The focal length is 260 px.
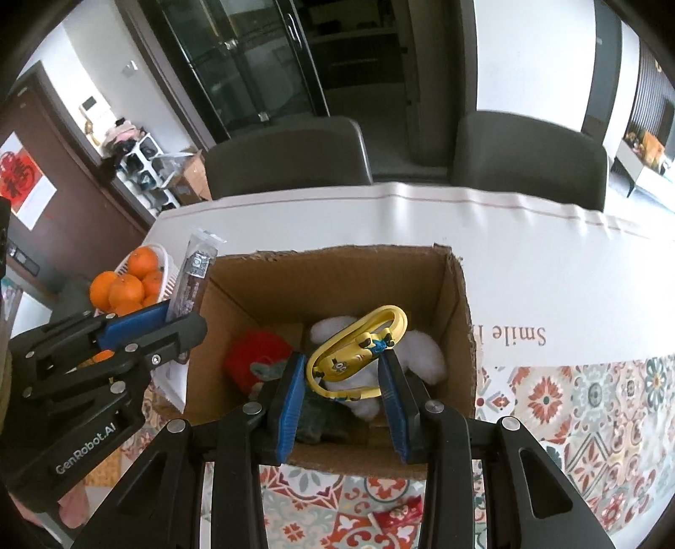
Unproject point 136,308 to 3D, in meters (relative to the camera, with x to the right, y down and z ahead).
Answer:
(-0.302, 0.026, 0.296)

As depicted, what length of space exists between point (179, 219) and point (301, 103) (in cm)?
98.1

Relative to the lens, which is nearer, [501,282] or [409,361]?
[409,361]

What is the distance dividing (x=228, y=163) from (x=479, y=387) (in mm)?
589

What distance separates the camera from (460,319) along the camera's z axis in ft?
0.512

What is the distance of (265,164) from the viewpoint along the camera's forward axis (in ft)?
1.497

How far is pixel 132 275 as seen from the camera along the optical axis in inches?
13.13

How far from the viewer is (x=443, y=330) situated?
0.684 ft

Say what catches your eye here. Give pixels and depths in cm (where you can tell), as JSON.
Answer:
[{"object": "patterned tablecloth", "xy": [591, 406]}, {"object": "open cardboard box", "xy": [458, 321], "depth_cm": 16.1}, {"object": "yellow minion toy", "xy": [359, 355], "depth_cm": 11.3}, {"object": "red packet", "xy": [397, 517]}, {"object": "white plush toy", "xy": [422, 355], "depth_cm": 19.6}]

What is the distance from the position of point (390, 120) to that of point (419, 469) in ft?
7.586

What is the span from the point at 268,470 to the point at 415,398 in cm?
26.9

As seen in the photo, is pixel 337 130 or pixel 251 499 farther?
pixel 337 130

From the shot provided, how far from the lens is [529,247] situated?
12.24 inches

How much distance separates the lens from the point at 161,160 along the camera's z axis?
1201 mm

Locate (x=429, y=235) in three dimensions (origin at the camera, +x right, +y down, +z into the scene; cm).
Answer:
(12.8, -8.0, 35.8)

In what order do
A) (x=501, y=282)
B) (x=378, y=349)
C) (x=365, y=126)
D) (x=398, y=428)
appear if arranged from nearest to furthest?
(x=398, y=428)
(x=378, y=349)
(x=501, y=282)
(x=365, y=126)

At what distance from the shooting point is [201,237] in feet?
0.422

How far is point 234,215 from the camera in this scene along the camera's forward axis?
48.4 centimetres
